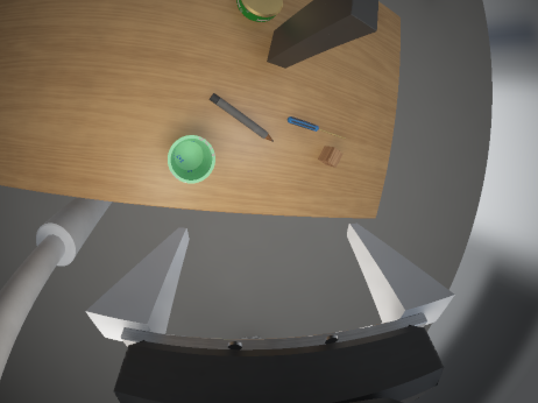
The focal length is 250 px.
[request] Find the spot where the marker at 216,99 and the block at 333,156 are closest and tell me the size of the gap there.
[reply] ~112 millimeters.
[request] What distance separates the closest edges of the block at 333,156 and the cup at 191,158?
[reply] ~227 millimeters.
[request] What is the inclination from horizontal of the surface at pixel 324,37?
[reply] ~90°.
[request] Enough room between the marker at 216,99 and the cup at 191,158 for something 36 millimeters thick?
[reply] Yes.
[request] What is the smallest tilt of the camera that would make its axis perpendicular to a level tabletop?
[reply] ~28°.
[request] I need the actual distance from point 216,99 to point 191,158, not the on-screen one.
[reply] ~111 millimeters.
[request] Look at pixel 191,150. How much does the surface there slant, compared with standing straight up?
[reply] ~89°.
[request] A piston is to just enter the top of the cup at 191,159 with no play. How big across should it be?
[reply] ~64 millimeters.
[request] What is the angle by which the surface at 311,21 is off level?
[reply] ~90°.
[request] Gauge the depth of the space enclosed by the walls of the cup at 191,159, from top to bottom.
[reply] ~56 millimeters.
